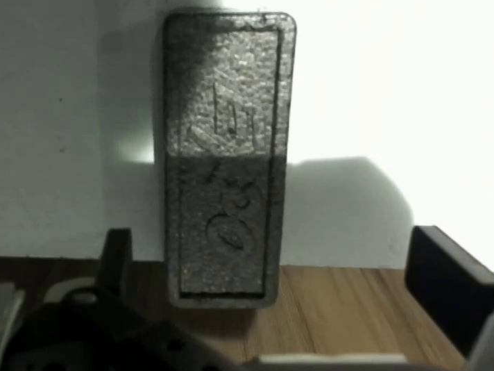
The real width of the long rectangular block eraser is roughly 5 cm.
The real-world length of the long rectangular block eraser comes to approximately 12 cm.
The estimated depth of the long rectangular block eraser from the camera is 21 cm.
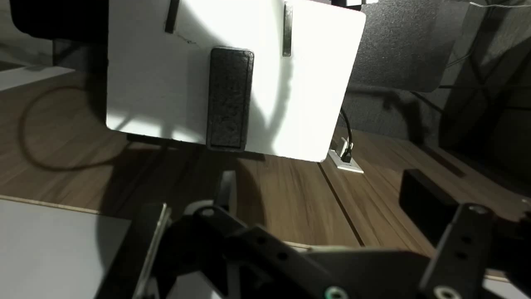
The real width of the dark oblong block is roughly 5 cm.
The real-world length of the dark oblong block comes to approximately 13 cm.
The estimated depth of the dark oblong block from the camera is 38 cm.
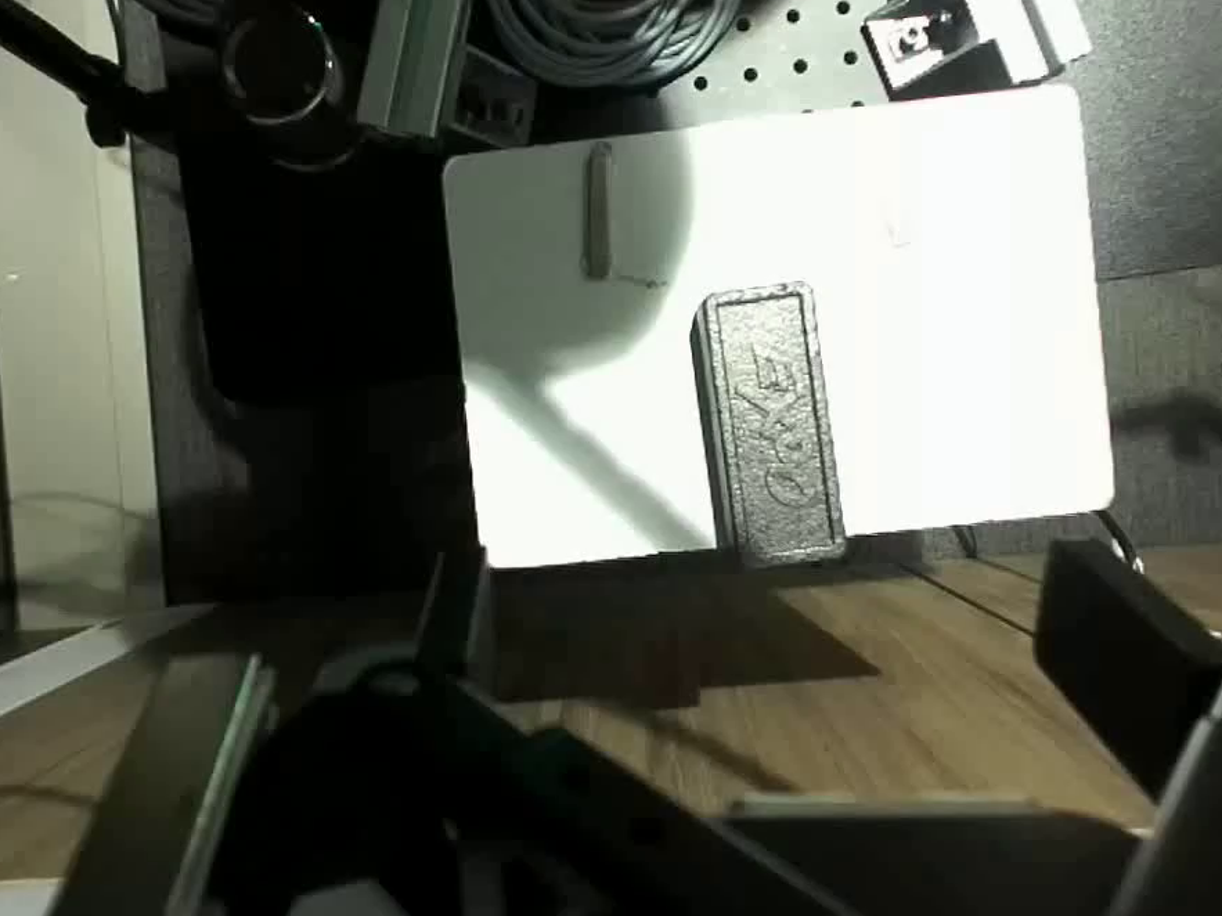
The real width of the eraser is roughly 6 cm.
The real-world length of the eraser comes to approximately 13 cm.
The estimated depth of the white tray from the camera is 47 cm.
